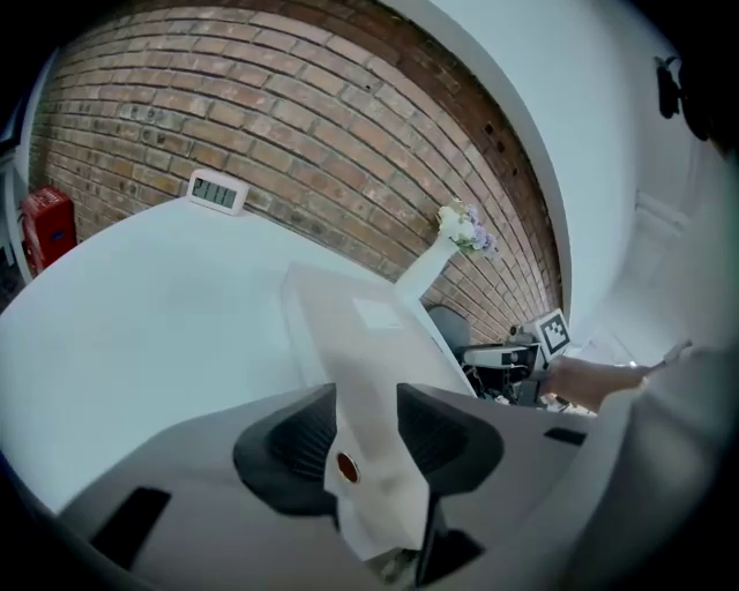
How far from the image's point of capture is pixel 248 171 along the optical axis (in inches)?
13.86

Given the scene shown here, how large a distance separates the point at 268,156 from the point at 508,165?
2.574 feet

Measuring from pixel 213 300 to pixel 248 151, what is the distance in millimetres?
424

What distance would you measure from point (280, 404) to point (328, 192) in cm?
50.4

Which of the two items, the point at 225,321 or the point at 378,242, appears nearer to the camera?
the point at 225,321

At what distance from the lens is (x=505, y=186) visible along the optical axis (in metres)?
0.496

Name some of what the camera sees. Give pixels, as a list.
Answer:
- red stud [345,465]

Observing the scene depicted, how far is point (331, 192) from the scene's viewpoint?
17.16 inches

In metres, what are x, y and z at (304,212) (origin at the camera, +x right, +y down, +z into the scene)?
(-0.185, -0.236, 0.453)

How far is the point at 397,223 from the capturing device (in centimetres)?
52.5

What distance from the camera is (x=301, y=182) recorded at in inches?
15.93

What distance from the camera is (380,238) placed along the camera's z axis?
0.544m

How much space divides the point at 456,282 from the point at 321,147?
705mm

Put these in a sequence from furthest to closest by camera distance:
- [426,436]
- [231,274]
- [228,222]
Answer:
[228,222]
[231,274]
[426,436]

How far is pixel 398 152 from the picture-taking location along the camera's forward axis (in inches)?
15.81

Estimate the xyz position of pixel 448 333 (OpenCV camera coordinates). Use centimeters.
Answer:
(37.1, 17.5, 76.9)

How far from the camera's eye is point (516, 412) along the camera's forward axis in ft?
0.148

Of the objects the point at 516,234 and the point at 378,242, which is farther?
the point at 516,234
